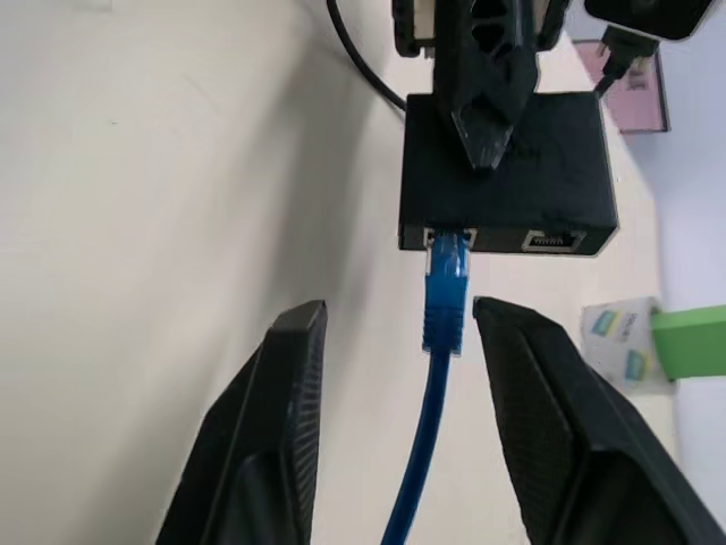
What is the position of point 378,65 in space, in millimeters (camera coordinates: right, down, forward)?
(13, -131, 282)

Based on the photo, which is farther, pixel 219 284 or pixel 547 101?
pixel 219 284

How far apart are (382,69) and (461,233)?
20.1cm

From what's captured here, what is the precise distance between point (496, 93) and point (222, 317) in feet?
0.391

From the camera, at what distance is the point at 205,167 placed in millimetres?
177

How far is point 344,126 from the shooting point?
0.807ft

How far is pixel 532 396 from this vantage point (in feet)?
0.227

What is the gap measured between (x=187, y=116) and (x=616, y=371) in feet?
1.370

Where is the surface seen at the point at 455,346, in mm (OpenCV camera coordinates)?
(24, 18, 109)

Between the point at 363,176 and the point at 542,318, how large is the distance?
182 mm

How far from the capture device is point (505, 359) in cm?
8.1

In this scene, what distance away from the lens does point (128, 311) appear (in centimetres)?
14.3

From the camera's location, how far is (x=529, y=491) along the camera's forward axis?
2.82 inches

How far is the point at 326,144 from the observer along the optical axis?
232 millimetres

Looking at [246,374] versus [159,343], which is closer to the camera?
[246,374]

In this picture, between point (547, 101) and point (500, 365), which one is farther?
point (547, 101)

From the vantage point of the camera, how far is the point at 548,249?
0.128 meters
